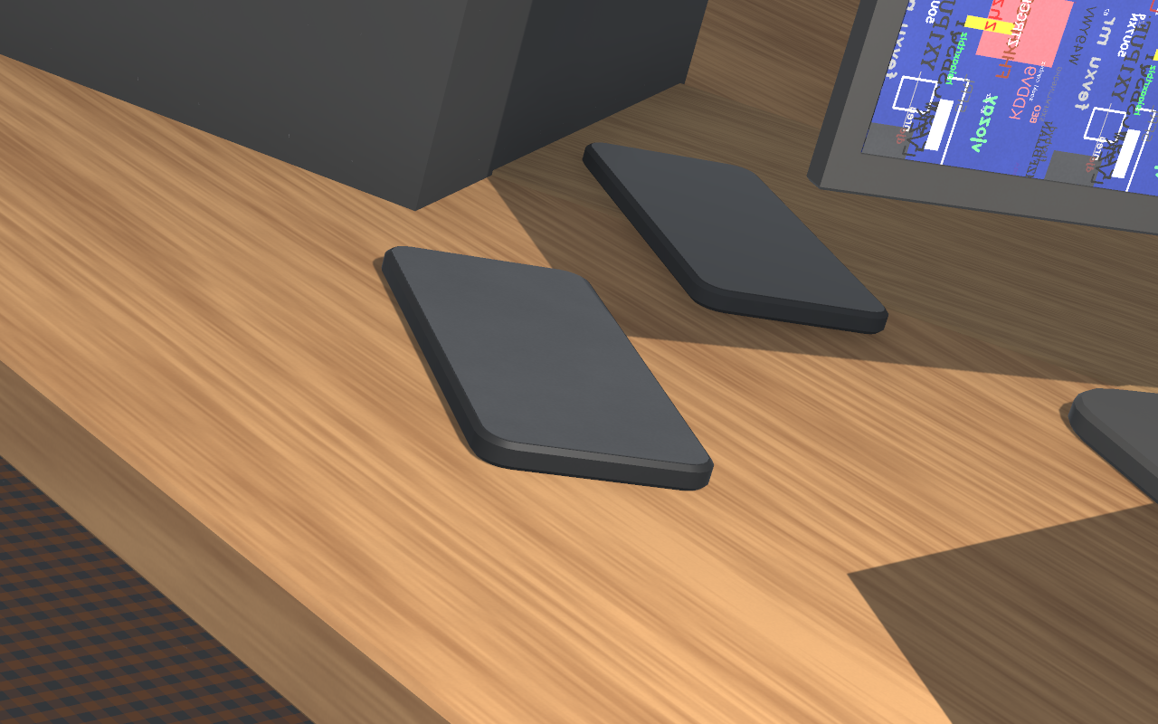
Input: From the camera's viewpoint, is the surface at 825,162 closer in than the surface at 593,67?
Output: yes
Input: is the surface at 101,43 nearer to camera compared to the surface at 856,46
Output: no
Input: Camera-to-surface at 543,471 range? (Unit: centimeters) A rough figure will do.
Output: ~65 cm
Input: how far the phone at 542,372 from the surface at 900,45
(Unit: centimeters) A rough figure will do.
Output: ~15 cm
